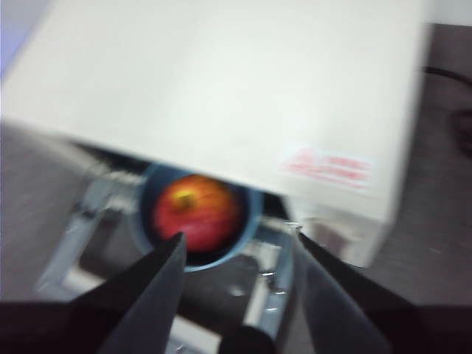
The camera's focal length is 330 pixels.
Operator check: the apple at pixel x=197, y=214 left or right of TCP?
Left.
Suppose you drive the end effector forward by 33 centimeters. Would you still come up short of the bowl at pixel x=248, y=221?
No.
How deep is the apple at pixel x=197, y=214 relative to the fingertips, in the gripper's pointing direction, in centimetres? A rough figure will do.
15 centimeters.
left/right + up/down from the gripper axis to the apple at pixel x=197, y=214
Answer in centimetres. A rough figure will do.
Left 4 centimeters and down 7 centimeters.
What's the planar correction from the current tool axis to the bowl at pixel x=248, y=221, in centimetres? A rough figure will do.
Right 1 centimeter and down 8 centimeters.
